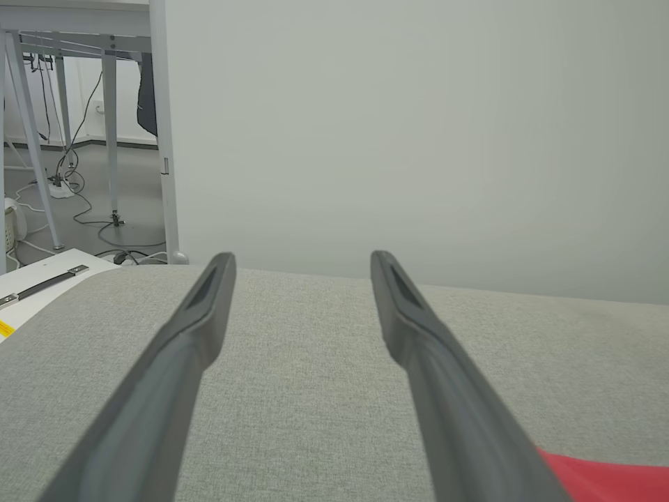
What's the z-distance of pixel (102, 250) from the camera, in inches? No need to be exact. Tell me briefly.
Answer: Pixel (102, 250) sits 41 inches from the camera.
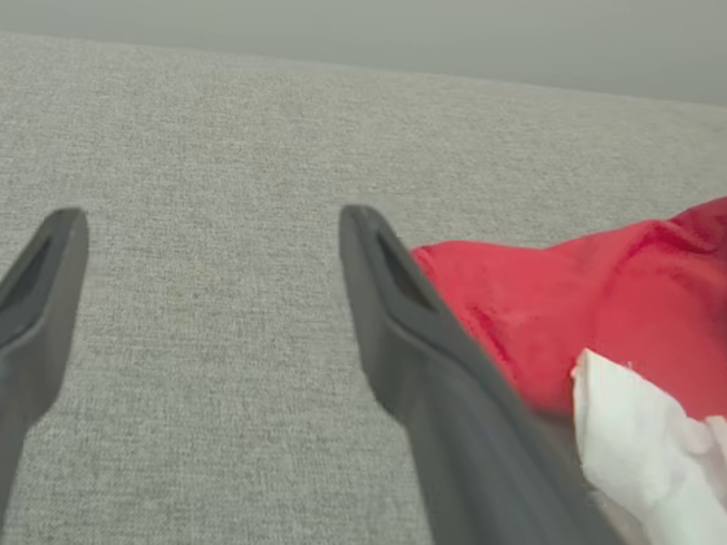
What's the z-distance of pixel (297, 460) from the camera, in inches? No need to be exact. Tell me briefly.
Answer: Pixel (297, 460) sits 7 inches from the camera.
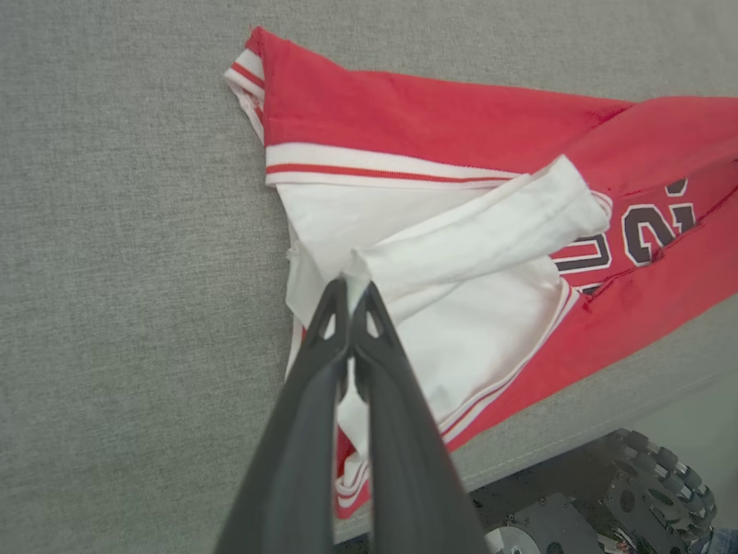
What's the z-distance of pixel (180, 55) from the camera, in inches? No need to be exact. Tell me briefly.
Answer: Pixel (180, 55) sits 6 inches from the camera.
